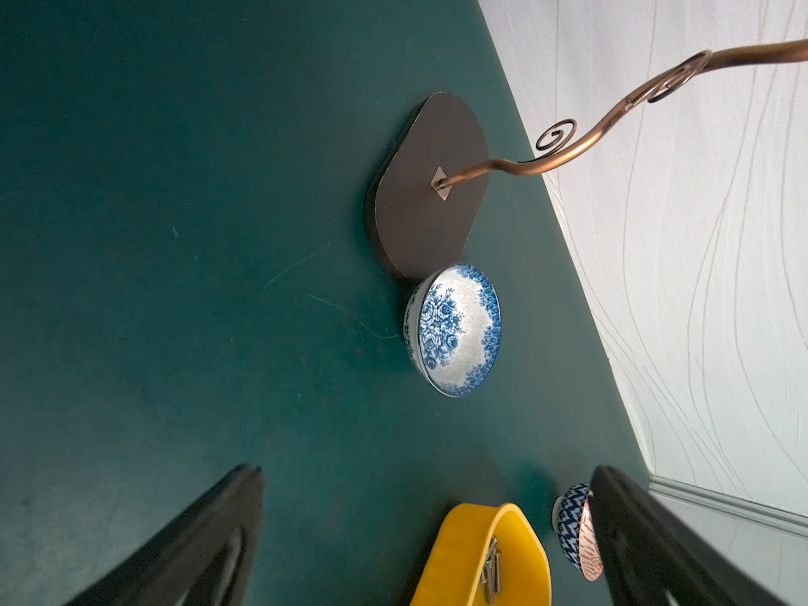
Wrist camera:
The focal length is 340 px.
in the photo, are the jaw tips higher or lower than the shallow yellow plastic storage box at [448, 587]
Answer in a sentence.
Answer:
The jaw tips are higher in the photo.
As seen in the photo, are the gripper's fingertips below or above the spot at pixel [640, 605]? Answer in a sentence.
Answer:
In the photo, the gripper's fingertips are above the spot at pixel [640, 605].
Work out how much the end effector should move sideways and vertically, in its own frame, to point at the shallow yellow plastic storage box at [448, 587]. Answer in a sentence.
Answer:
It's 17 millimetres to the right and 246 millimetres down in the gripper's frame.
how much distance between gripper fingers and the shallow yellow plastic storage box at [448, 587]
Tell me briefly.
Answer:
Something like 262 millimetres.
